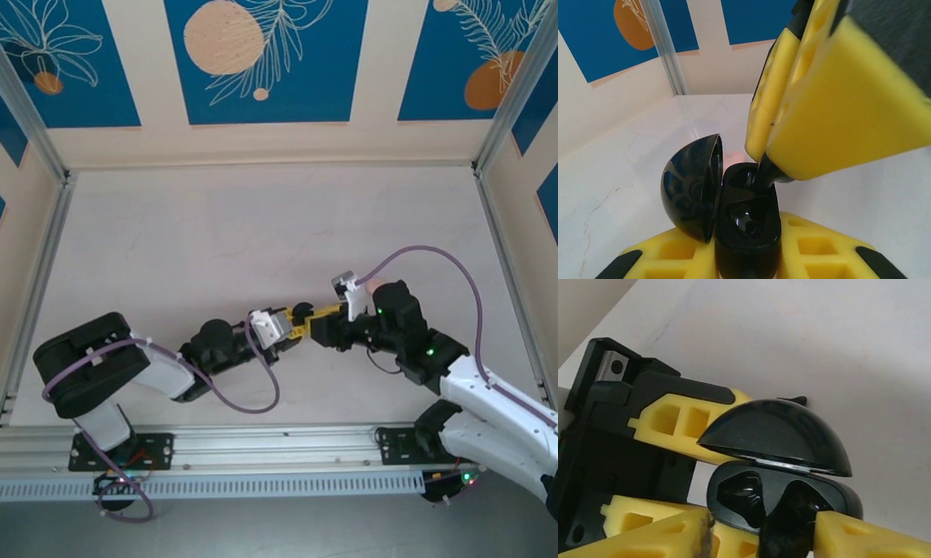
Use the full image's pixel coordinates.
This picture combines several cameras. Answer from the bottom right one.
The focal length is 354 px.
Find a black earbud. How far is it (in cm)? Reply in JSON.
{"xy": [788, 540], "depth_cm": 8.6}
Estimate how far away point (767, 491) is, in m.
0.103
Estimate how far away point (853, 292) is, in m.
0.350
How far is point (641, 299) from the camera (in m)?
0.595
